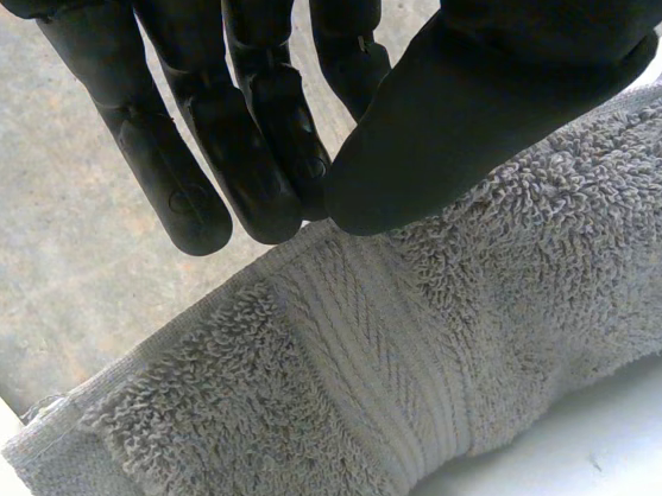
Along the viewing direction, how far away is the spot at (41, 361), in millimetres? 598 millimetres
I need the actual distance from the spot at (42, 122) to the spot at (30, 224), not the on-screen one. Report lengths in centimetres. 12.6 centimetres
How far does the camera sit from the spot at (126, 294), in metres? 0.619 metres
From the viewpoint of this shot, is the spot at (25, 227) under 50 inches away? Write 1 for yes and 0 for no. 1
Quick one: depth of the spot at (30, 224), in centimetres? 56.9 centimetres
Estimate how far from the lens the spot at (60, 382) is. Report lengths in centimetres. 60.8 centimetres
